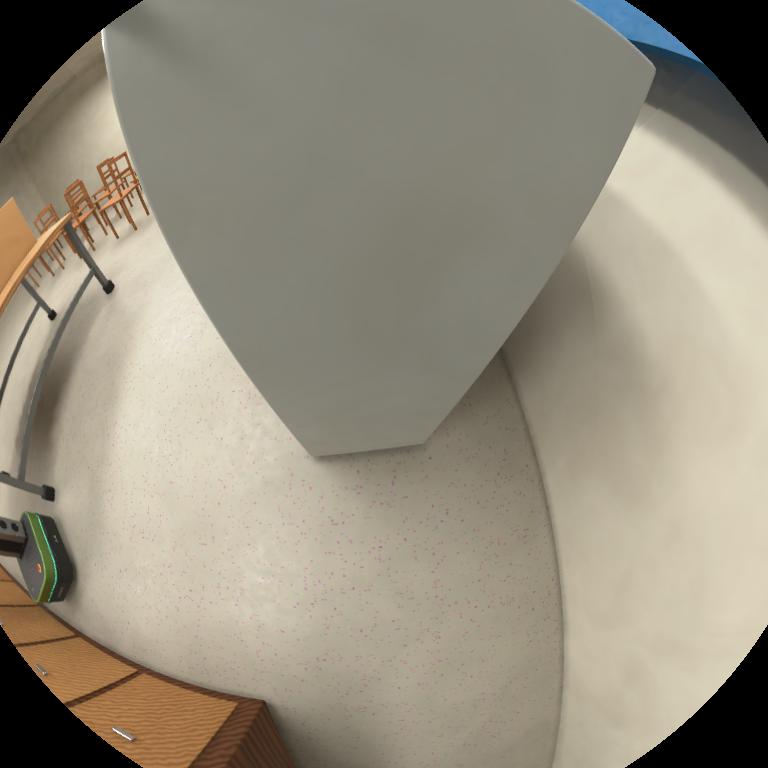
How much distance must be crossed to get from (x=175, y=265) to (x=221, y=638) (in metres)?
2.40

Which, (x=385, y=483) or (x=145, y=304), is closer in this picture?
(x=385, y=483)

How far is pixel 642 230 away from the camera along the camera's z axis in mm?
441

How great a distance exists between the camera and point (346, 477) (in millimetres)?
1038

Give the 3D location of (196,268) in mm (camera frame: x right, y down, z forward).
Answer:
(-202, -125, 228)

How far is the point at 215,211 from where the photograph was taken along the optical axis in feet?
0.59

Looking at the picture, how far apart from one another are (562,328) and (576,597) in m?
1.18

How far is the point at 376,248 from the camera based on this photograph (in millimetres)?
261

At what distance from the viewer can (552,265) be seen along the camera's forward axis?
29.9cm

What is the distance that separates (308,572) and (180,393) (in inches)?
41.05

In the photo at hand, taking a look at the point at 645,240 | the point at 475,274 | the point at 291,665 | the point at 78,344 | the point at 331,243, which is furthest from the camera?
the point at 78,344

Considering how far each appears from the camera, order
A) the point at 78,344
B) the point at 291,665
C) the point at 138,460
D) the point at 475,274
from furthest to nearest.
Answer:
the point at 78,344 → the point at 138,460 → the point at 291,665 → the point at 475,274

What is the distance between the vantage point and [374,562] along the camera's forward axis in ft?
2.93

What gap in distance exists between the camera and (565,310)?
869 mm

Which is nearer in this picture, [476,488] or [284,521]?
[284,521]

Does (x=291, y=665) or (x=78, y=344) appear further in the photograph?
(x=78, y=344)

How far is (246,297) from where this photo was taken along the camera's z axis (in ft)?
0.94

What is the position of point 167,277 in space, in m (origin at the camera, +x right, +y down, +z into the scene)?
(-1.636, -0.805, 1.498)

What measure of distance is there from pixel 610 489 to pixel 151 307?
8.738ft

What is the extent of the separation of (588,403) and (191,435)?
1668 mm

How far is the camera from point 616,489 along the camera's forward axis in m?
0.65

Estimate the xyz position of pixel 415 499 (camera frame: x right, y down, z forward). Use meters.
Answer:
(0.126, 0.461, 1.019)

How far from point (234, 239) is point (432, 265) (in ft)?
0.71
